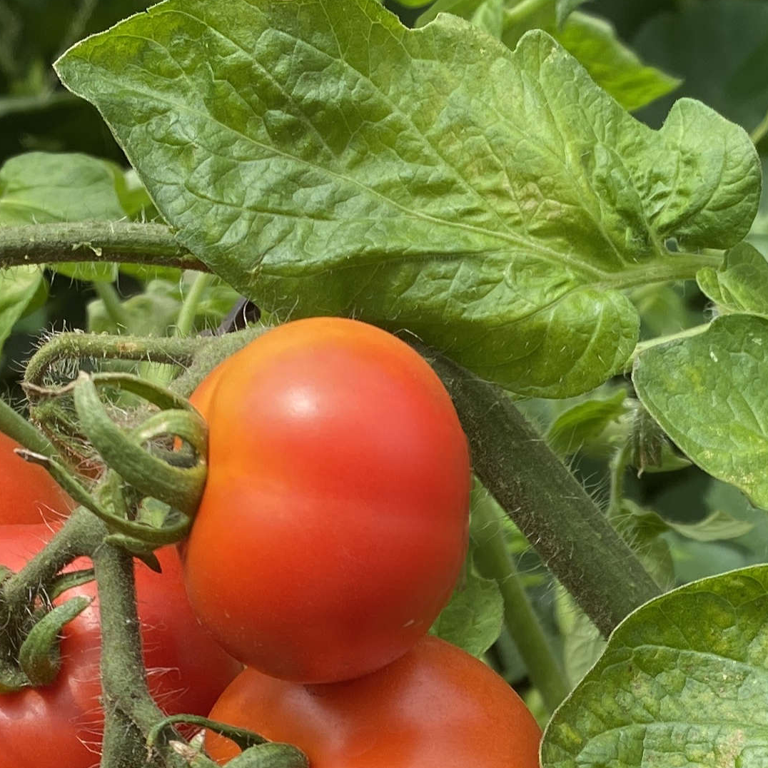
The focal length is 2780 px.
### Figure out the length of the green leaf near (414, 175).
Roughly 11.5 cm at its longest.

